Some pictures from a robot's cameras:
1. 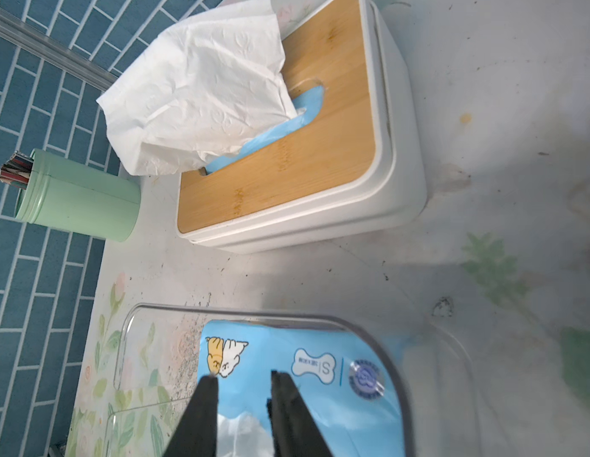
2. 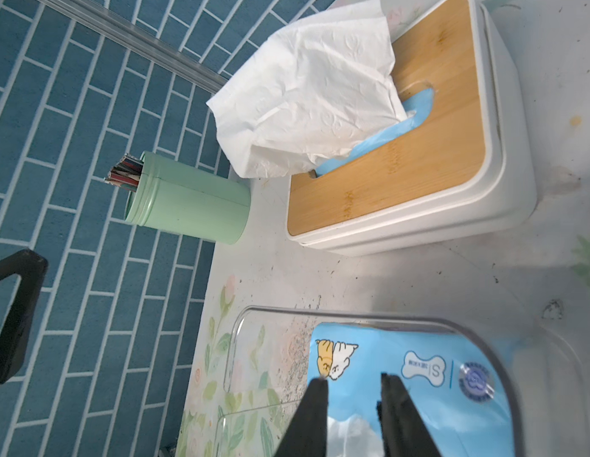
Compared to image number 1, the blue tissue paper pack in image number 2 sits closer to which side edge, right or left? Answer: right
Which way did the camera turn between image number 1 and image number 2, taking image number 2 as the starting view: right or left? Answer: right
